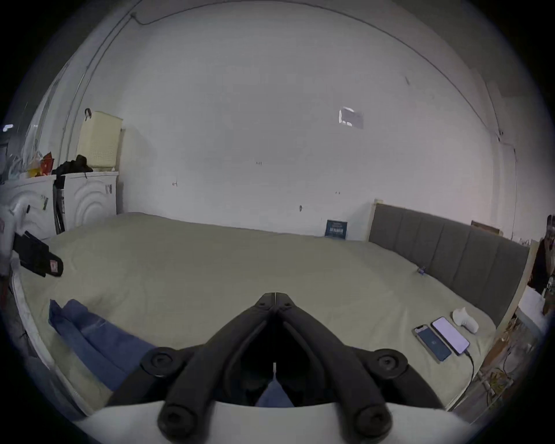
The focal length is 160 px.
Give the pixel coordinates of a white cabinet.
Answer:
(89, 195)

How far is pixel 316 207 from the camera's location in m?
1.17

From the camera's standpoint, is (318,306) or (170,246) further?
(170,246)

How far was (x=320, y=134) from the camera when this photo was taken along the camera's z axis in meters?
1.06

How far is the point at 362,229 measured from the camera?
1230 mm

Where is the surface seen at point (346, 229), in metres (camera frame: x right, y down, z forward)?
(0.539, 0.054, 1.221)

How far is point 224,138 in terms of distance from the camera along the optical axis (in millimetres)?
1034

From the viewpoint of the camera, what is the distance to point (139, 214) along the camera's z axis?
1.04m

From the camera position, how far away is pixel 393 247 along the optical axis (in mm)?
842

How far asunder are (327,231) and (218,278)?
3.078ft

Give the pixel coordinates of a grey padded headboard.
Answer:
[445, 252]

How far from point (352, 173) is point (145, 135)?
1.74 m

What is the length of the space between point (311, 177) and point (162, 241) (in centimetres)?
100.8

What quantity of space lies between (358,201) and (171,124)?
160.6 cm

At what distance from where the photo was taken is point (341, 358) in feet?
0.15

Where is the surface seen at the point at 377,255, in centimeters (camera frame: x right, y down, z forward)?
(55.1, 18.3, 78.9)

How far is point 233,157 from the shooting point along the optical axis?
1.07 metres

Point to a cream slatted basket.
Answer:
[96, 139]

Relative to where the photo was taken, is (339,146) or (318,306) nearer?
(318,306)

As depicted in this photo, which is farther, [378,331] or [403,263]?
[403,263]
